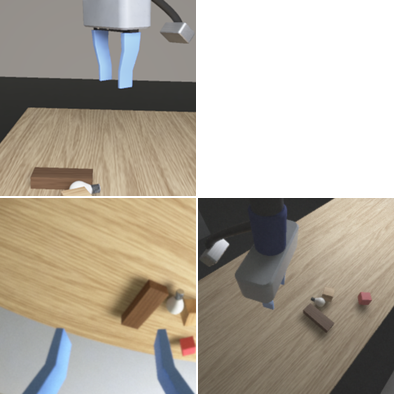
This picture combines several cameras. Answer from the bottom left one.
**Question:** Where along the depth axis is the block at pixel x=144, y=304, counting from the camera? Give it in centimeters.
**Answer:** 28.7 centimeters.

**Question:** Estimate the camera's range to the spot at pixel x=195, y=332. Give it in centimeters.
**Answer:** 36.2 centimeters.

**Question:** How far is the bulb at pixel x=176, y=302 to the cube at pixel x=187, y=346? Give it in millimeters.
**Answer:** 145 millimeters.

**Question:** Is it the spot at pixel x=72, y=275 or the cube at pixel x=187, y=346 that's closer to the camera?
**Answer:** The spot at pixel x=72, y=275.

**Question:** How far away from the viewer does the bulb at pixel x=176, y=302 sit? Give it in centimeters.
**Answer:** 27.5 centimeters.

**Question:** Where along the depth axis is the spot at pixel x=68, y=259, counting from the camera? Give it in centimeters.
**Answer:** 26.8 centimeters.

